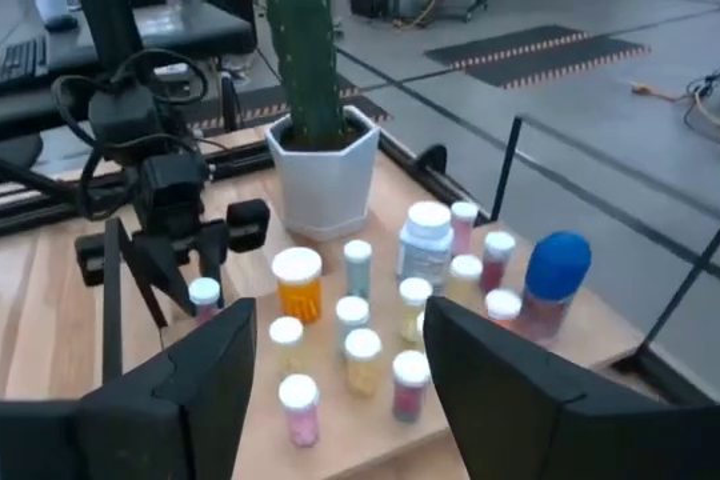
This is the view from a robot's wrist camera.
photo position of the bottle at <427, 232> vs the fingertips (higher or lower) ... higher
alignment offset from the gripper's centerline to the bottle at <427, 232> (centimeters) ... 10.8 right; 7.7 down
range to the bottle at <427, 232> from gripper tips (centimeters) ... 31.6
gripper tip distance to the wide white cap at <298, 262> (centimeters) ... 28.9
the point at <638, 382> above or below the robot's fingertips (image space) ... below
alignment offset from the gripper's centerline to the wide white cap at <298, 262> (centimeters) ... 1.3 left; 10.0 down
